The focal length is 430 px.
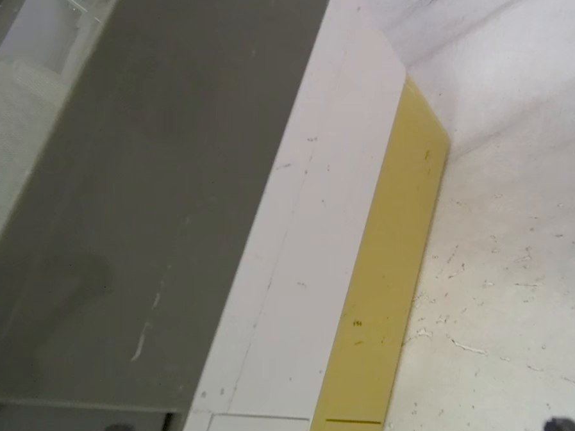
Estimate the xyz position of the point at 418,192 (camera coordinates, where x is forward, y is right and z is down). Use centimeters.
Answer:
(25.3, 8.0, -1.3)

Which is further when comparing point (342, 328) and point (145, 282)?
point (342, 328)

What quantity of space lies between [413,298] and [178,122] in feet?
0.614

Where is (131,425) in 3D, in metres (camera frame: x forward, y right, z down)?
(0.133, -0.044, 0.056)

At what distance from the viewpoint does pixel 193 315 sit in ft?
0.470

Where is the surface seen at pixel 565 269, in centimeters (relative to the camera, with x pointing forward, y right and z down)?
(21.5, 14.8, 2.7)

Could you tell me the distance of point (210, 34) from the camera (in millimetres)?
138

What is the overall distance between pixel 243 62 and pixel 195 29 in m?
0.020

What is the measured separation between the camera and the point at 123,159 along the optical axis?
4.80 inches

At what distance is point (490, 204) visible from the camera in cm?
25.2

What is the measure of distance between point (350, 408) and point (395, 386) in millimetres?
47

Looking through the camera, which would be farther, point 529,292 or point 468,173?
point 468,173

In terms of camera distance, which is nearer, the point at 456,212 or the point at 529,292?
the point at 529,292

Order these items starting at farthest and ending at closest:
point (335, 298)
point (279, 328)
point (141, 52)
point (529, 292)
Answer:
1. point (529, 292)
2. point (335, 298)
3. point (279, 328)
4. point (141, 52)

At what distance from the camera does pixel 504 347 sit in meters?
0.222

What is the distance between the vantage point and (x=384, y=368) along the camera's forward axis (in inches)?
9.42

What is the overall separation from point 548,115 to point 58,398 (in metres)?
0.273

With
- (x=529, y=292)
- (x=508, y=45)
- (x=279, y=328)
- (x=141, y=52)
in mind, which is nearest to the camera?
(x=141, y=52)

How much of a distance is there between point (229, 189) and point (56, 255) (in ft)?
0.179

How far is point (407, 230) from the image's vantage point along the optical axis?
0.808ft

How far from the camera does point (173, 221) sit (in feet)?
0.442

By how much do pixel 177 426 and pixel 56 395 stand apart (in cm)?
4.2

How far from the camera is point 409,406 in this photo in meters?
0.244
